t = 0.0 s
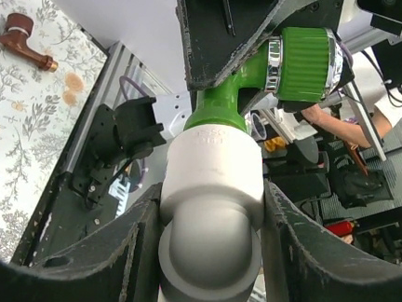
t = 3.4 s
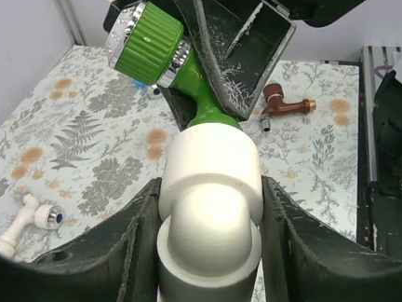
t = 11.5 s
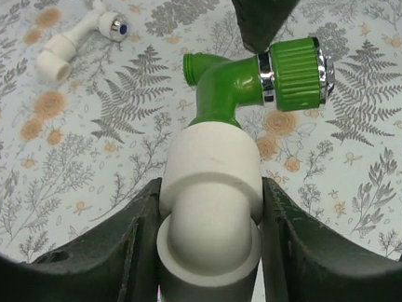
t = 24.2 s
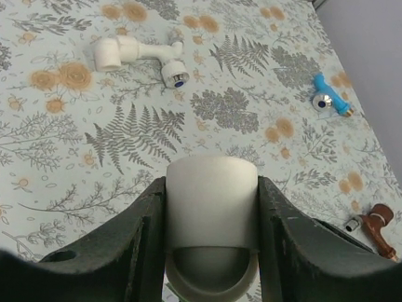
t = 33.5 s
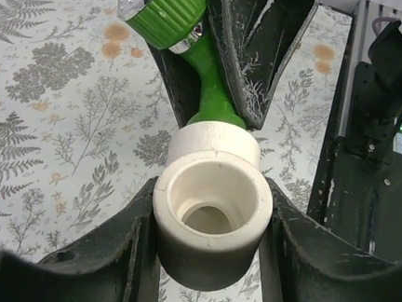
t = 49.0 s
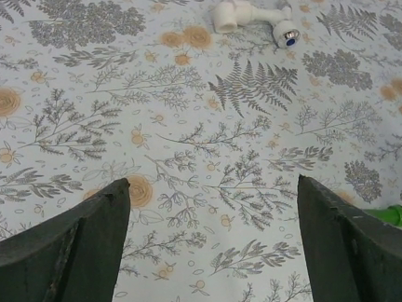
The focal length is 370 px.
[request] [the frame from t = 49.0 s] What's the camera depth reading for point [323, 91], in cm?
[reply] 55.6 centimeters
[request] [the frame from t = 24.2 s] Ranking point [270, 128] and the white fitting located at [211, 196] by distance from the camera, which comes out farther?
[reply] point [270, 128]
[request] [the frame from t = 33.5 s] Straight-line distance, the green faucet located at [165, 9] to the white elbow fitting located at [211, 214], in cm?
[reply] 9.0 centimeters
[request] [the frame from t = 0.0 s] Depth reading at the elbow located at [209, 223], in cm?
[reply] 11.3 centimeters
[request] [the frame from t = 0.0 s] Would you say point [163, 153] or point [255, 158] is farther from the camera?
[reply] point [163, 153]
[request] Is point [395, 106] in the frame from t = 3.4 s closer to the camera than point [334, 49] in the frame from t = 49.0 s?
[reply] yes
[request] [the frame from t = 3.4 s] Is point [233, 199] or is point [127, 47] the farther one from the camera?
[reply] point [127, 47]
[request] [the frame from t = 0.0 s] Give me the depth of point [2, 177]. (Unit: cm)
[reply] 50.3 centimeters
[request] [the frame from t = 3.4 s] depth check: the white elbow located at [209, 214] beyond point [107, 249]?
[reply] yes
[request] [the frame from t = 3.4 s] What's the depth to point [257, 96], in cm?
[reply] 17.3 centimeters
